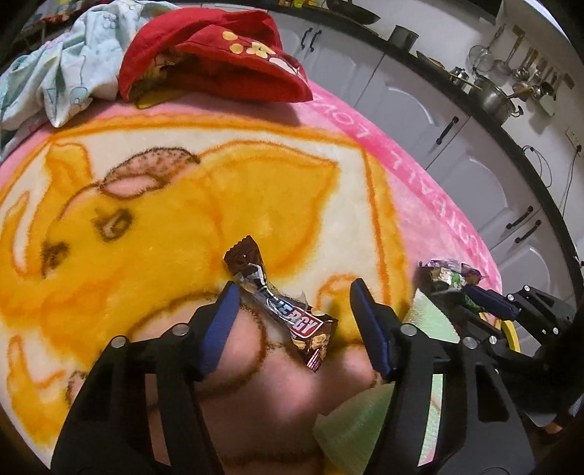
Q1. Tell me how far it is between the red garment near (x=215, y=54) and the surface at (x=367, y=121).
A1. 27.7 cm.

Q2. Am I right that the surface at (x=273, y=173) is closer to the camera than the surface at (x=334, y=113), or not? (Y/N)
A2. Y.

Q3. what depth is the red garment near (x=215, y=54) at
A3. 15.7 cm.

Q4. Distance of the surface at (x=371, y=181) from the lens?
A4. 23.1 cm.

Q5. Of the two, the surface at (x=367, y=121) and the surface at (x=376, y=99), which one is farther back?
A5. The surface at (x=376, y=99).

Q6. how far away is the surface at (x=324, y=181) from the camera in this shot
A6. 19.9 cm.

Q7. How far is the surface at (x=204, y=99) from me, looking through this camera?
A7. 21.8 cm.

